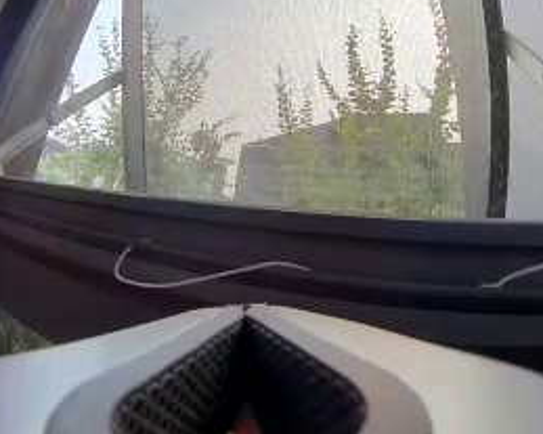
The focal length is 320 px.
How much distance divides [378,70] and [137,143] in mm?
491

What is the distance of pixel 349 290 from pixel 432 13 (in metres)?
0.47

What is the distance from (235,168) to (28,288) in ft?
1.31

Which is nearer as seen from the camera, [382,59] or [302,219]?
[302,219]

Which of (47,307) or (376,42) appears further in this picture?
(376,42)

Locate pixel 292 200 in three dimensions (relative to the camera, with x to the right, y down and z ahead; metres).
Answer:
(0.036, -0.028, 0.554)

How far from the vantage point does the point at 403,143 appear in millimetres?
474

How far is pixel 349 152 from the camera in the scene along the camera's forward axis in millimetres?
506

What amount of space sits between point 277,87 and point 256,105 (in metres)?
0.05

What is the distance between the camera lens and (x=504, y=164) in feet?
1.29

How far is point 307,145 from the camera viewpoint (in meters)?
0.53

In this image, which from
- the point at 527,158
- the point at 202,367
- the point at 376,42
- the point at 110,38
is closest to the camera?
the point at 202,367

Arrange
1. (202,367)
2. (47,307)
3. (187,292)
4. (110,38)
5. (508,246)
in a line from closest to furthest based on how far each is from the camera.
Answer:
(202,367)
(508,246)
(187,292)
(47,307)
(110,38)

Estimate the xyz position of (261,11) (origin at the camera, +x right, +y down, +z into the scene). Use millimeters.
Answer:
(-14, -361, 489)

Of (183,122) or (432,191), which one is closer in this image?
(432,191)

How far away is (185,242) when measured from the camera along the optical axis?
0.631ft

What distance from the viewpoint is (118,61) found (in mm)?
562

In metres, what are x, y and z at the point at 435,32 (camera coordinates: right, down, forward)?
(0.260, -0.272, 0.414)

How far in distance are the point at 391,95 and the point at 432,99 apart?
6.5 cm

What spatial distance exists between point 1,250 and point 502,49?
0.65 metres

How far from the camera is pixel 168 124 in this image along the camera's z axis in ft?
1.97

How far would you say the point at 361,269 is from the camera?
0.16m

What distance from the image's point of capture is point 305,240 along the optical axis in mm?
169
